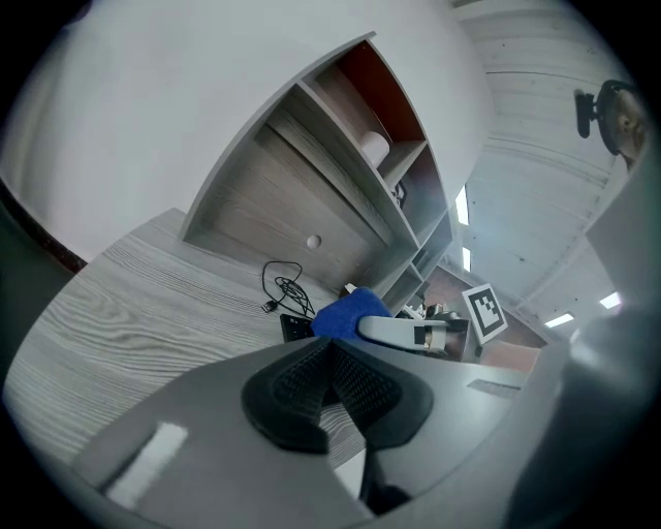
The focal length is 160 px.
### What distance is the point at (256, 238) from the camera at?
40.5 centimetres.

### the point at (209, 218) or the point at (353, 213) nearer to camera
The point at (209, 218).

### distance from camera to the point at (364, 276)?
68.3 centimetres.

